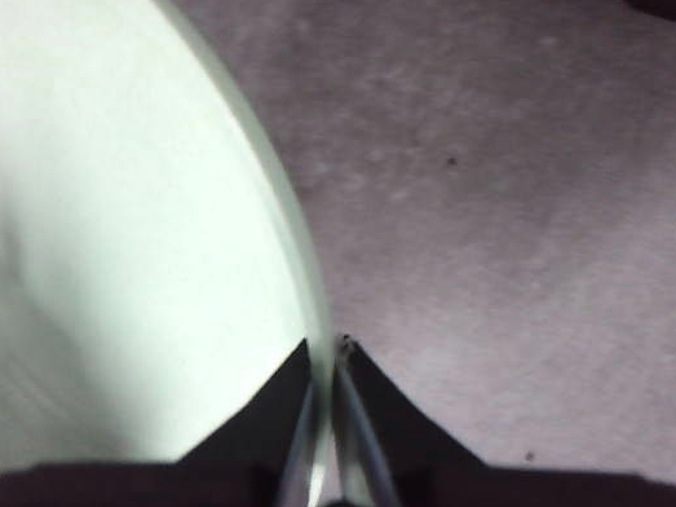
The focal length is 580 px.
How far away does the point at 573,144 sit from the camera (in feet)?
0.991

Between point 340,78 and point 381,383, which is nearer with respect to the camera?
point 381,383

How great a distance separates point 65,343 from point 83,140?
0.241 feet

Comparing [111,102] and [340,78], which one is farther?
[340,78]

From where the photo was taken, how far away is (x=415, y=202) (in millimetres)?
331

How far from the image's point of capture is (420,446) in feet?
0.283

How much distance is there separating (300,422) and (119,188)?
0.323ft

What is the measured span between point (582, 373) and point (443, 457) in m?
0.260

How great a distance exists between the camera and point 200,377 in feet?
0.553

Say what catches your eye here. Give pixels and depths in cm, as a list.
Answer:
- plate [79,219]: 17.4 cm

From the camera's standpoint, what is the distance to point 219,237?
14.9 centimetres

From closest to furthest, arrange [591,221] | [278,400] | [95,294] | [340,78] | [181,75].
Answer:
[278,400]
[181,75]
[95,294]
[591,221]
[340,78]

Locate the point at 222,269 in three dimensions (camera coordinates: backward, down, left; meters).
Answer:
(-0.152, 0.004, 0.030)

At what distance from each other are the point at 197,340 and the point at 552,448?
23.7 cm

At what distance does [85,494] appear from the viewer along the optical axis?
0.178 ft

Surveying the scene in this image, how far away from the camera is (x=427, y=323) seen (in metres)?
0.337

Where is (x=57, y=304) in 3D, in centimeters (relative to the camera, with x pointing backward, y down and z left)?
(-19.1, 1.7, 9.2)

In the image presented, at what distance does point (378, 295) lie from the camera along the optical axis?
0.344 m
